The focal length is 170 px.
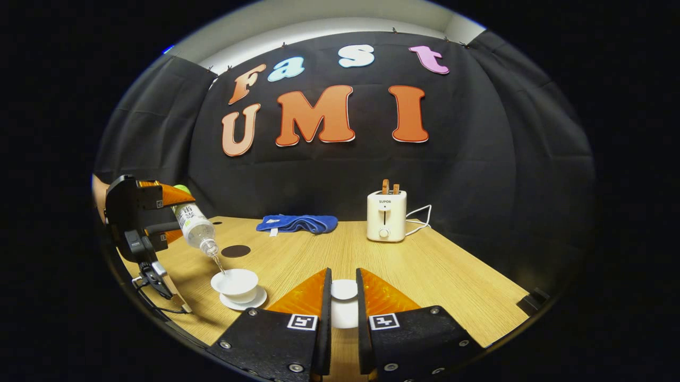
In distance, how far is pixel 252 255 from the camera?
1.347ft

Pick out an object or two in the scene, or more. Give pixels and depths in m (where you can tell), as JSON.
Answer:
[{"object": "dark round coaster", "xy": [236, 251], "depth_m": 0.427}, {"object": "teacup lid", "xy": [344, 289]}, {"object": "light wood-grain table", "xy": [451, 265], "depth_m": 0.296}]

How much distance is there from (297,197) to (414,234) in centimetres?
52.6

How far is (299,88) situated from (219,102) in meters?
0.64

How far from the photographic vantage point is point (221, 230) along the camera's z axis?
23.88 inches

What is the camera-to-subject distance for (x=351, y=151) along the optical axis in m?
0.67

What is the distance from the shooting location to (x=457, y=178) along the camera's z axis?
575mm

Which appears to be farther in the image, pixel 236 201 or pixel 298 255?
pixel 236 201

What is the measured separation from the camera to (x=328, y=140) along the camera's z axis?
67.8 centimetres

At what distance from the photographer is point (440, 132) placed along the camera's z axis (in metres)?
0.56

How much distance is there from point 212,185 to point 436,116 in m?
1.24

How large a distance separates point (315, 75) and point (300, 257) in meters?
0.88

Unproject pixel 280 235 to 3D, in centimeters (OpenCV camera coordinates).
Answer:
(-23.3, 17.4, 59.9)

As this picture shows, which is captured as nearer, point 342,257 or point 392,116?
point 342,257

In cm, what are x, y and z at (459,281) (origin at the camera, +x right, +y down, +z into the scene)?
(22.9, 19.0, 22.8)

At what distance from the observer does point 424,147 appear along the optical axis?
0.60 meters

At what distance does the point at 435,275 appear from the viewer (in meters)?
0.27

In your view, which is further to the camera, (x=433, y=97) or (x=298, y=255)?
(x=433, y=97)
